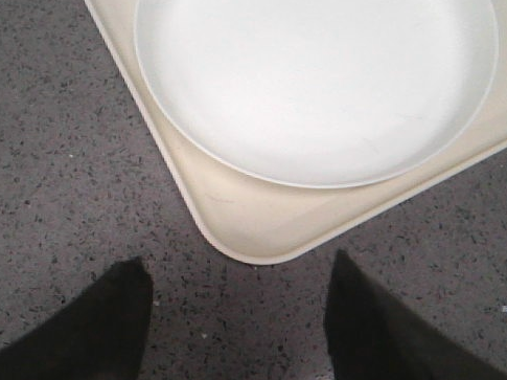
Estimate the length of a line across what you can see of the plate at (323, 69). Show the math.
Real size ~ 17.6 cm
Opposite edges: (141, 71), (493, 71)
Size in pixels = 493 - 141 = 352 px
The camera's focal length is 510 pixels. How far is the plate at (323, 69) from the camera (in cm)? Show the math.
Depth = focal length * real size / size in pixels = 510 * 17.6 / 352 = 25.5 cm
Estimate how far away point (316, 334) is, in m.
0.23
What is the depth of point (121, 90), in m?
0.27
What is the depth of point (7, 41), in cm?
28.5
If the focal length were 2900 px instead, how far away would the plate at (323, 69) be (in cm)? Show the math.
Depth = focal length * real size / size in pixels = 2900 * 17.6 / 352 = 145.0 cm
